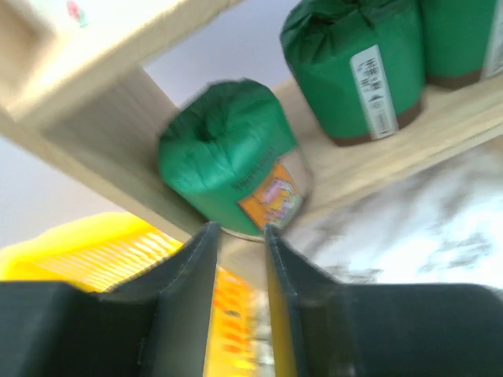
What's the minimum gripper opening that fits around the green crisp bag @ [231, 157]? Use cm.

Approx. 13.1 cm.

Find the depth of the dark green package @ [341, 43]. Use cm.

Approx. 22.7 cm.

